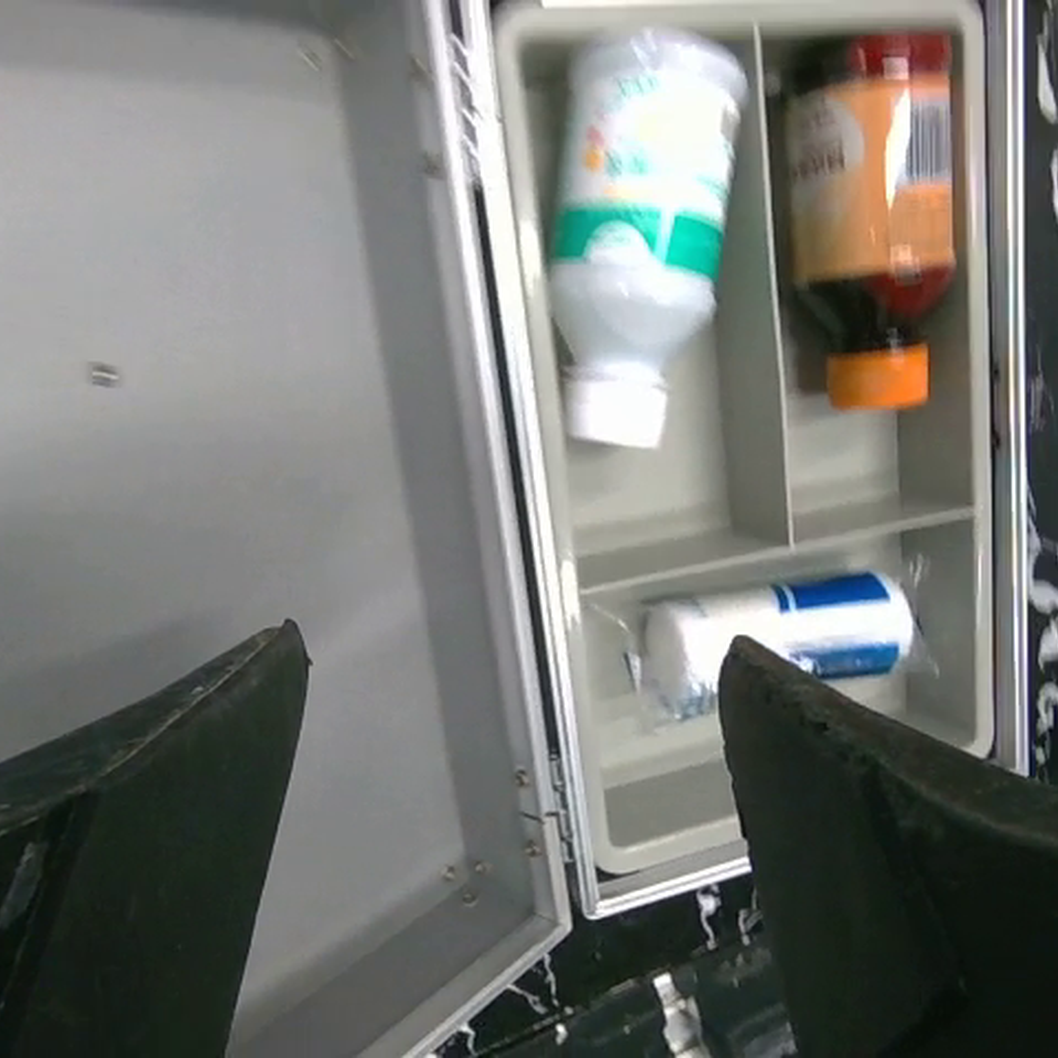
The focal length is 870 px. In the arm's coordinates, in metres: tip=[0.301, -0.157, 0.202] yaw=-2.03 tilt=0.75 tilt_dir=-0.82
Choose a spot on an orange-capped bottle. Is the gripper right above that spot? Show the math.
Orange-capped bottle: at (869, 109)
Where the gripper would land: (409, 550)
Gap right in the image ≈ 0.122 m
Gap up in the image ≈ 0.116 m
Image right, in the arm's axes = (cos(yaw), sin(yaw)) = (cos(-2.03), sin(-2.03)) = (-0.443, -0.896)
Image up, in the arm's axes = (-sin(yaw), cos(yaw)) = (0.896, -0.443)
Move = gap right · image right + gap up · image up = 0.122 · (-0.443, -0.896) + 0.116 · (0.896, -0.443) = (0.050, -0.161) m
New position = tip + move = (0.301, -0.157) + (0.050, -0.161) = (0.351, -0.318) m
Length of the move = √(0.050² + (-0.161)²) = 0.169 m
Lined up (within 0.02 m)? 0.169 ≥ 0.02, so no
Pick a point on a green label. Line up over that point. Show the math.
Green label: at (589, 232)
Where the gripper would land: (409, 550)
Gap right in the image ≈ 0.045 m
Gap up in the image ≈ 0.081 m
Image right, in the arm's axes = (cos(yaw), sin(yaw)) = (cos(-2.03), sin(-2.03)) = (-0.443, -0.896)
Image up, in the arm's axes = (-sin(yaw), cos(yaw)) = (0.896, -0.443)
Move = gap right · image right + gap up · image up = 0.045 · (-0.443, -0.896) + 0.081 · (0.896, -0.443) = (0.053, -0.076) m
New position = tip + move = (0.301, -0.157) + (0.053, -0.076) = (0.354, -0.233) m
Length of the move = √(0.053² + (-0.076)²) = 0.093 m
Lined up already (within 0.02 m)? 0.093 ≥ 0.02, so no
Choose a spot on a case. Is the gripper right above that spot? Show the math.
Case: at (197, 347)
Where the gripper would land: (409, 550)
Gap right in the image ≈ -0.050 m
Gap up in the image ≈ 0.052 m
Image right, in the arm's axes = (cos(yaw), sin(yaw)) = (cos(-2.03), sin(-2.03)) = (-0.443, -0.896)
Image up, in the arm's axes = (-sin(yaw), cos(yaw)) = (0.896, -0.443)
Move = gap right · image right + gap up · image up = -0.050 · (-0.443, -0.896) + 0.052 · (0.896, -0.443) = (0.069, 0.022) m
New position = tip + move = (0.301, -0.157) + (0.069, 0.022) = (0.370, -0.135) m
Length of the move = √(0.069² + 0.022²) = 0.072 m
Lined up (within 0.02 m)? 0.072 ≥ 0.02, so no
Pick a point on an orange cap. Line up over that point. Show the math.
Orange cap: at (882, 375)
Where the gripper would land: (409, 550)
Gap right in the image ≈ 0.138 m
Gap up in the image ≈ 0.046 m
Image right, in the arm's axes = (cos(yaw), sin(yaw)) = (cos(-2.03), sin(-2.03)) = (-0.443, -0.896)
Image up, in the arm's axes = (-sin(yaw), cos(yaw)) = (0.896, -0.443)
Move = gap right · image right + gap up · image up = 0.138 · (-0.443, -0.896) + 0.046 · (0.896, -0.443) = (-0.020, -0.144) m
New position = tip + move = (0.301, -0.157) + (-0.020, -0.144) = (0.281, -0.301) m
Length of the move = √((-0.020)² + (-0.144)²) = 0.145 m
Lined up already (within 0.02 m)? 0.145 ≥ 0.02, so no
